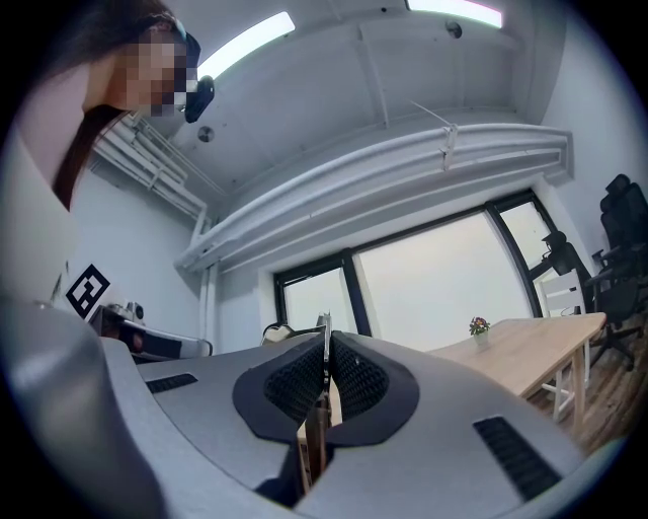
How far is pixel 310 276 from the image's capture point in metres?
1.647

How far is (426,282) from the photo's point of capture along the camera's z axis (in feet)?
4.106

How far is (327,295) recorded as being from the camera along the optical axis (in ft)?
5.037

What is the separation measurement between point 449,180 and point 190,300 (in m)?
3.215

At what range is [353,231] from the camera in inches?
51.61

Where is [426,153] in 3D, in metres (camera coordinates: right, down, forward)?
(0.738, -0.791, 0.904)

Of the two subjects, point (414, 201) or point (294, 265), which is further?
point (294, 265)

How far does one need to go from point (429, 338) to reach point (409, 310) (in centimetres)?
30.5

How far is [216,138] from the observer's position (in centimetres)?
138.9

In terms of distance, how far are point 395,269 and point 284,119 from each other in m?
2.153

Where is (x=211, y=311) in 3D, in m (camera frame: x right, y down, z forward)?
(-1.325, 0.603, 1.408)

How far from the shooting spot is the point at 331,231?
1.396 meters

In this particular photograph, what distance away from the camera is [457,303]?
3.565 feet

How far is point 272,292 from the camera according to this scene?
164.9 centimetres

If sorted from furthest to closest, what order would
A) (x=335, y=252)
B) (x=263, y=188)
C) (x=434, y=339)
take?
1. (x=263, y=188)
2. (x=335, y=252)
3. (x=434, y=339)

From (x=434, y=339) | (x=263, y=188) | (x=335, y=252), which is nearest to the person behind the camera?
(x=434, y=339)

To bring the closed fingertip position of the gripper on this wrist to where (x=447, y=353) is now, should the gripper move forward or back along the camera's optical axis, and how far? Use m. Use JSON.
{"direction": "forward", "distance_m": 0.562}

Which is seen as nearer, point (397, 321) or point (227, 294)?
point (397, 321)

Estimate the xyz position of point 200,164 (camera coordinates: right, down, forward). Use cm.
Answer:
(-184.7, -134.4, 160.4)

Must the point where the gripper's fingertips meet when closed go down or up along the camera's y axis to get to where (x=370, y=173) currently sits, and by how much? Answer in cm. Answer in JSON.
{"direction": "up", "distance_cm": 67.5}

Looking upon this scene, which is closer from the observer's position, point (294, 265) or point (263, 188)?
point (294, 265)

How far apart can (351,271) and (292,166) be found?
1.603m

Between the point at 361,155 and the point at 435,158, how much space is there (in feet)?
2.018

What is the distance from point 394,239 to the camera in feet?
4.766

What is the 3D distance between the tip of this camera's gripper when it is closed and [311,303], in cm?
153.8

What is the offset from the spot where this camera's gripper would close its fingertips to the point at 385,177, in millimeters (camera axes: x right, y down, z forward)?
(430, -658, 931)

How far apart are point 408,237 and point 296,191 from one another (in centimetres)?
115.1
